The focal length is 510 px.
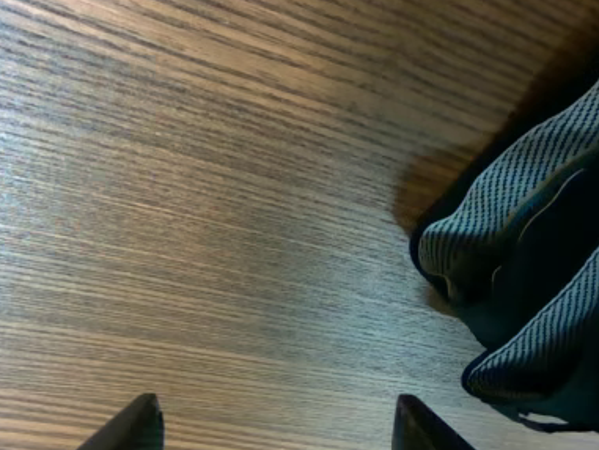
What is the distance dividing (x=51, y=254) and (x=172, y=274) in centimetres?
3.2

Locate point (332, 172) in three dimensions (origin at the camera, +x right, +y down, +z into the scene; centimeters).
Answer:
(0.8, -1.3, 13.2)

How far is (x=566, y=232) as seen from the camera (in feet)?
0.472

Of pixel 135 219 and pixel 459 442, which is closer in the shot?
pixel 459 442

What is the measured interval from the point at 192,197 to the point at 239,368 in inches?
2.77

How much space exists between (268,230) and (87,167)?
0.049 m

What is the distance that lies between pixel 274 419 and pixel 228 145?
11.7 centimetres

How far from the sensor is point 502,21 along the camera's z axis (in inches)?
4.56

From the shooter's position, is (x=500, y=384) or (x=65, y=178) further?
(x=500, y=384)

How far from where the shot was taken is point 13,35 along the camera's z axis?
100 mm

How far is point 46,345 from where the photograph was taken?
0.151m

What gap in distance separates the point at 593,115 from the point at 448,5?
0.050m

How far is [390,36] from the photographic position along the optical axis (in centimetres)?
11.4

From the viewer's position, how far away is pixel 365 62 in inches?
4.57

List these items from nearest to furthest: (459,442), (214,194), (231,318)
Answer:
1. (459,442)
2. (214,194)
3. (231,318)

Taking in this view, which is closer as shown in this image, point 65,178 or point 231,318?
point 65,178

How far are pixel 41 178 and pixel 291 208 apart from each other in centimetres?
6.2

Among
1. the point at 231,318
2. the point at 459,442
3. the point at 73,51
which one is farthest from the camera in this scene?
the point at 231,318

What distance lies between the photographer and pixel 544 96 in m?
0.129

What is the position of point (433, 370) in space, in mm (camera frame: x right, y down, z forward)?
(49, 54, 190)

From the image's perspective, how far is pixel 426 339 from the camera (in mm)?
178

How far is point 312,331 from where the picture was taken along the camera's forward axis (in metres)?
0.166

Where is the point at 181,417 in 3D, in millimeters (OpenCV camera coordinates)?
(-43, 70, 182)
